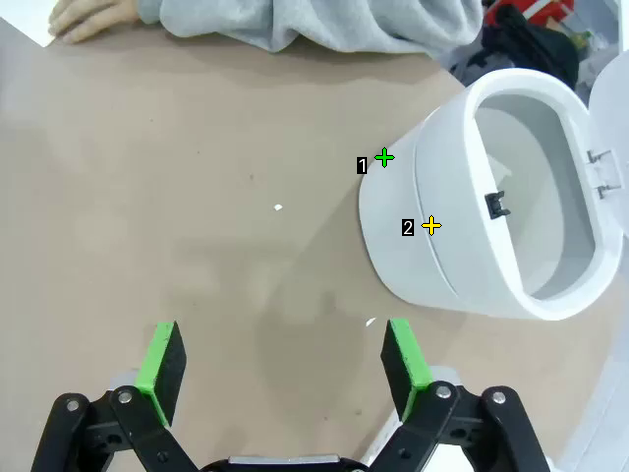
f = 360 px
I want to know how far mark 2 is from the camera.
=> 17.8 centimetres
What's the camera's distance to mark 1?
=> 24.0 centimetres
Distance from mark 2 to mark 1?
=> 8.1 centimetres
